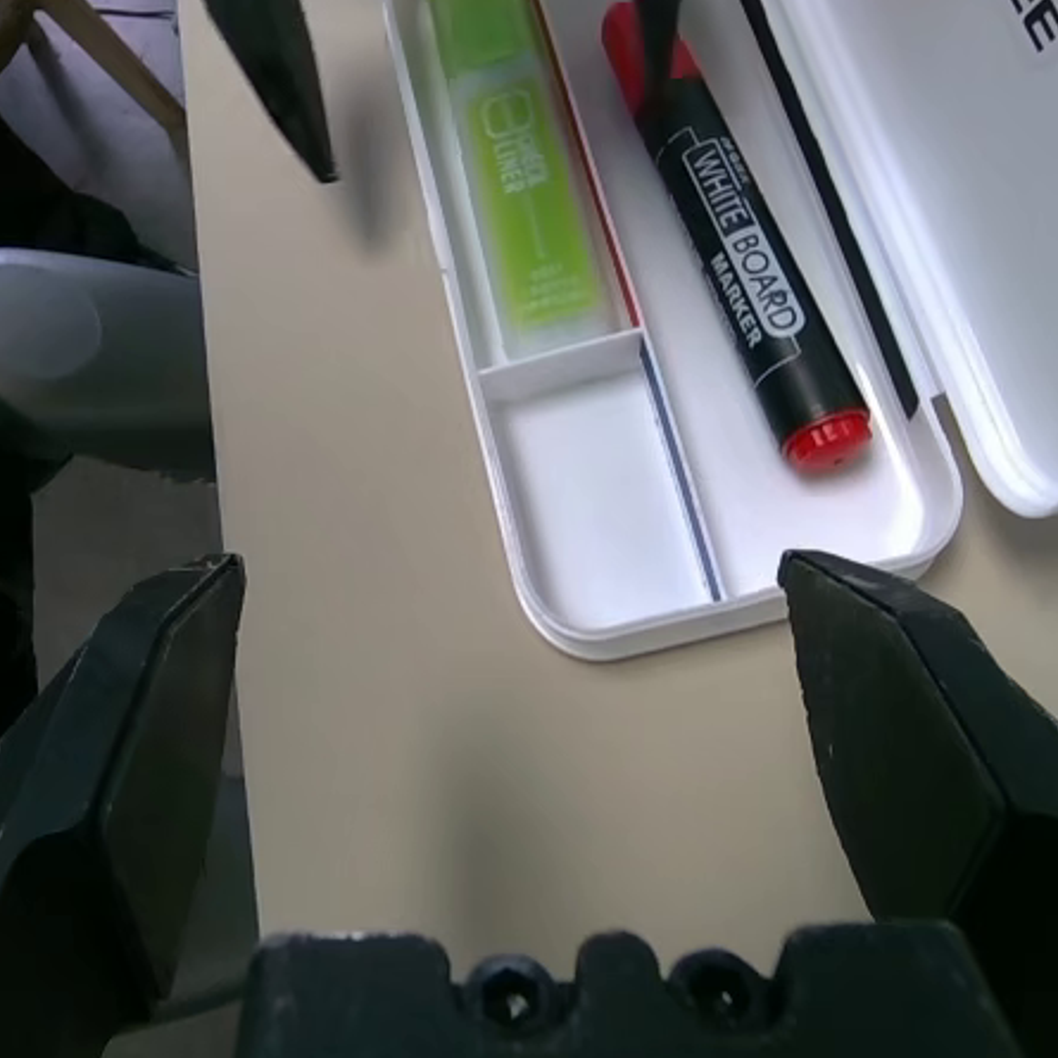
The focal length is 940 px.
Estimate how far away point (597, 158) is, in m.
0.225
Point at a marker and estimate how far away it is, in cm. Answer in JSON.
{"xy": [811, 398], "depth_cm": 18.3}
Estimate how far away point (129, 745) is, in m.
0.084
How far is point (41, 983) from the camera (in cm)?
7.4
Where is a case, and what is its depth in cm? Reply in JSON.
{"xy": [990, 200], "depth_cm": 16.6}
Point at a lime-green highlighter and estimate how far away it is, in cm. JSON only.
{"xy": [552, 296], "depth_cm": 20.6}
